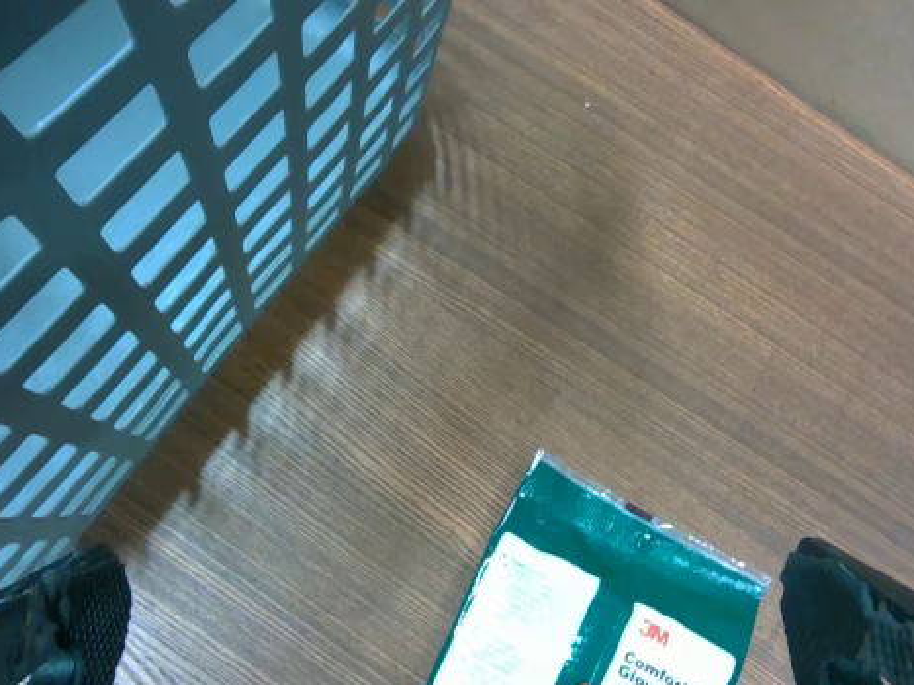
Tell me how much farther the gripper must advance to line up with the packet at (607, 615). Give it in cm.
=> 14.6 cm
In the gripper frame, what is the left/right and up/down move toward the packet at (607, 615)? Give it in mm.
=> 71 mm to the right and 173 mm down
